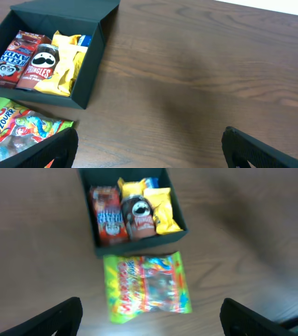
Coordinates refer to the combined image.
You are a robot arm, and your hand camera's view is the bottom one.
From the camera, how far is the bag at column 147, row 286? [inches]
12.7 in
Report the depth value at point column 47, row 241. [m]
0.327 m
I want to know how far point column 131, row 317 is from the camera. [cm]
30.5 cm
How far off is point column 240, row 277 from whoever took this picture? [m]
0.422 m
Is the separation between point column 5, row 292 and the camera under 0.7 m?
yes
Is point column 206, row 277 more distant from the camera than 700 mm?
no
